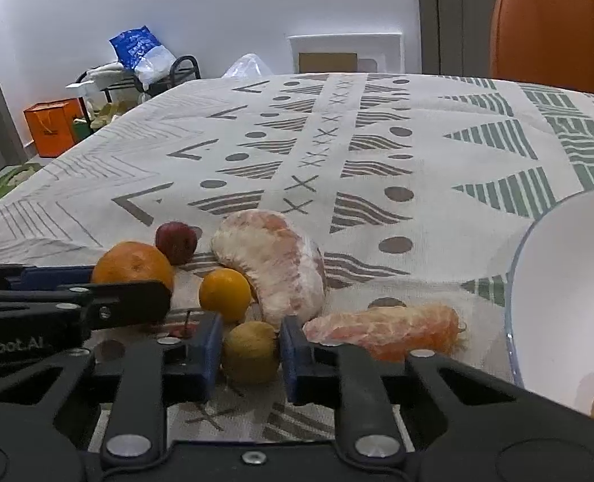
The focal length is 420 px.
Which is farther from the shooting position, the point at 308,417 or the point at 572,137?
the point at 572,137

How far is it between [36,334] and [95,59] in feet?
7.560

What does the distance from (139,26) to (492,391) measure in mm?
2127

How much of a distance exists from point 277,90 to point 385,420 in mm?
436

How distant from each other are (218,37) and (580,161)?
68.52 inches

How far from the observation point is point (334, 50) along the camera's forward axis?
5.116ft

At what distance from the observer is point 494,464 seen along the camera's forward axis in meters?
0.051

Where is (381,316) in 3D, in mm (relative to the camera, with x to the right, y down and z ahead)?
(35, 31, 170)

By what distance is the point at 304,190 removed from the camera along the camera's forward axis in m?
0.269

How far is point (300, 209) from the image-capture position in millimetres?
259

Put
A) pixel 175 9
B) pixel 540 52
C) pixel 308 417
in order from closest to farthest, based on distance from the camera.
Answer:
pixel 308 417, pixel 540 52, pixel 175 9

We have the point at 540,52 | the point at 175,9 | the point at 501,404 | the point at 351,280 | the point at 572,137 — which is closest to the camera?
the point at 501,404

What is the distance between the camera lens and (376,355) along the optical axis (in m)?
0.154

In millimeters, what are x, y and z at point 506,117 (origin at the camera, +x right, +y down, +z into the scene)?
(191, -108, 336)

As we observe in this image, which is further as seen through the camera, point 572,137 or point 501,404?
point 572,137

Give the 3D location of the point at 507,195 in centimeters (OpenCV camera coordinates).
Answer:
(13.7, -2.8, 24.9)

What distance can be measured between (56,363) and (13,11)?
278.0cm

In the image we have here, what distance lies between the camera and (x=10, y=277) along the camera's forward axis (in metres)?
0.169

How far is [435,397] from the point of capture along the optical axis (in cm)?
7.3

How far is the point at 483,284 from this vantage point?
19.5 centimetres

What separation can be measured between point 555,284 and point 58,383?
18.2 centimetres

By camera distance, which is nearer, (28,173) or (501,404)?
(501,404)

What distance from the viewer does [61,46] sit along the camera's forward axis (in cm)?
192.6
